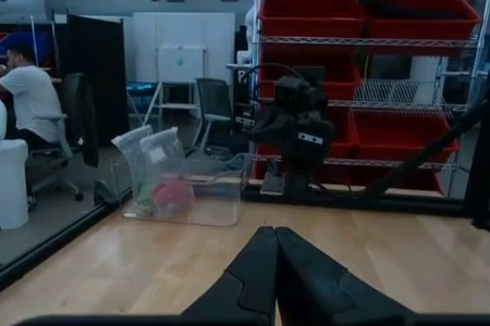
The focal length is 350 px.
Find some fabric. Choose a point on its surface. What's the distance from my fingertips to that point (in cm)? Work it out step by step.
Where the fingertips would meet: pixel (275, 243), depth ≈ 11.0 cm
Fabric: pixel (26, 82), depth ≈ 246.5 cm
Forward = object depth − fingertip depth = 246.5 − 11.0 = 235.5 cm
Right of the fingertips ≈ -153.7 cm
Down from the fingertips ≈ -72.9 cm
Distance = √(forward² + right² + down²) = √(235.5² + (-153.7)² + (-72.9)²) = 290.5 cm
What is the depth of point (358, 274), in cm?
49.2
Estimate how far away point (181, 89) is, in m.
4.965
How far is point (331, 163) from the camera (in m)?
2.062
